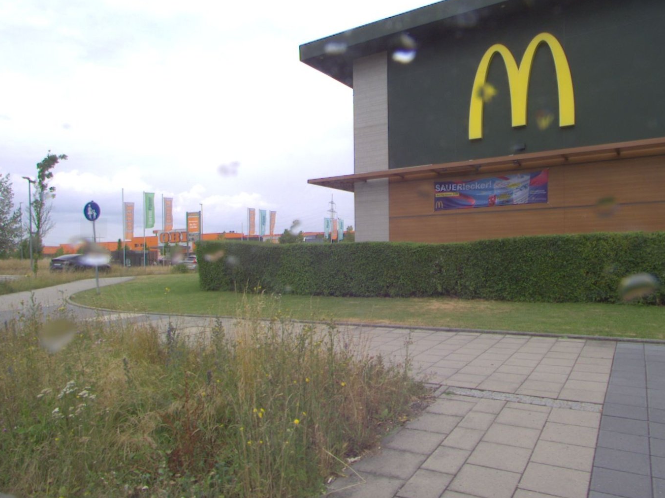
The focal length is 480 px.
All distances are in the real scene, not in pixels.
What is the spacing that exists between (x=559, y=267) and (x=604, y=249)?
0.89 metres

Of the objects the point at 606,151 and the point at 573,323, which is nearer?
the point at 573,323

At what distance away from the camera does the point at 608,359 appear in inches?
210

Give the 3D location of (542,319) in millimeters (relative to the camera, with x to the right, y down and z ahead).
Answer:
(3563, 1154, 8067)

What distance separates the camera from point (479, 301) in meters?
10.9

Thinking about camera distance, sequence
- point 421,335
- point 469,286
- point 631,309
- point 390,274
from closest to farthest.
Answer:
point 421,335 → point 631,309 → point 469,286 → point 390,274

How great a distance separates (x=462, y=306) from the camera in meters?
10.1

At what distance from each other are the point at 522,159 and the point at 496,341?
33.4 ft

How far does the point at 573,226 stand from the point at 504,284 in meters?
6.28

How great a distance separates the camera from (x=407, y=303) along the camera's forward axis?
11064 mm

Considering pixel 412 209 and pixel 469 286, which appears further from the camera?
pixel 412 209

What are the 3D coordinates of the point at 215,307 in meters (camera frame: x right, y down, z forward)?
(-2.85, 1.38, 11.88)

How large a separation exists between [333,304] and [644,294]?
6498mm

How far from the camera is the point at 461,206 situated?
17306mm

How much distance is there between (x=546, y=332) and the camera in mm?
6911

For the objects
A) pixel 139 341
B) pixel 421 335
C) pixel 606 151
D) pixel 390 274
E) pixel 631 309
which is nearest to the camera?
pixel 139 341

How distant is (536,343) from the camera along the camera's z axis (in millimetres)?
6306

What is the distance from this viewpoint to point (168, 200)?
65049 millimetres

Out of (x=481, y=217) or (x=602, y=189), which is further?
(x=481, y=217)

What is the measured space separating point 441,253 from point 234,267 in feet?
23.5

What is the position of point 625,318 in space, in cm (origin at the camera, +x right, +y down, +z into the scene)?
(485, 111, 782)

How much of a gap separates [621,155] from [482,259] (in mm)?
7192

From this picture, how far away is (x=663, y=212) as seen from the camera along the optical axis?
1391 cm
